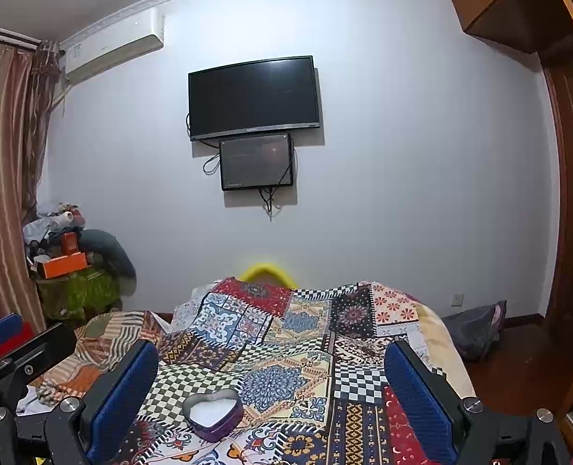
farther of the heart-shaped tin at 214,413 and the surface at 378,111: the surface at 378,111
the surface at 106,58 z-depth: 1.49 m
the surface at 366,79 camera range: 1.49 m
the surface at 106,58 to the heart-shaped tin at 214,413 dist: 2.23 m
closer to camera (the surface at 42,195 vs the surface at 435,358): the surface at 435,358
